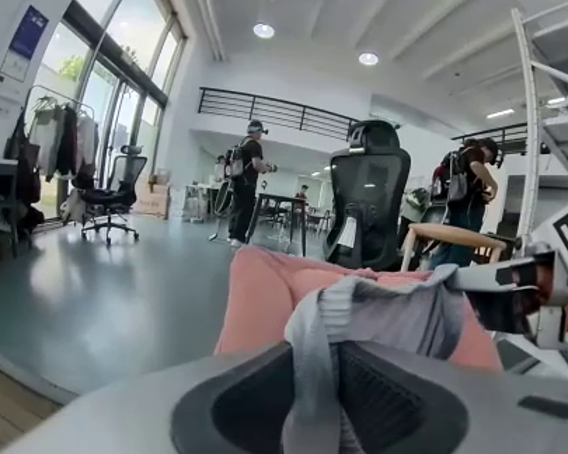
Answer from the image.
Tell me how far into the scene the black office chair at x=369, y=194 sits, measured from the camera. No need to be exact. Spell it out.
One hundred five centimetres
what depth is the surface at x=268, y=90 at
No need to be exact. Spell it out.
Five hundred eighty-seven centimetres
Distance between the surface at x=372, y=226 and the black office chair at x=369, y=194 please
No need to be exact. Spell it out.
Seventeen centimetres
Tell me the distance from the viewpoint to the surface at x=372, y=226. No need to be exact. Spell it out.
One hundred six centimetres
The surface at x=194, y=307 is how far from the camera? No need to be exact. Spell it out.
One hundred twenty-five centimetres
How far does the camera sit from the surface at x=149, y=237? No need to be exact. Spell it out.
Two hundred fifty-eight centimetres
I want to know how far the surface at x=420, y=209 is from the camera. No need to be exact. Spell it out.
Three hundred twenty-four centimetres
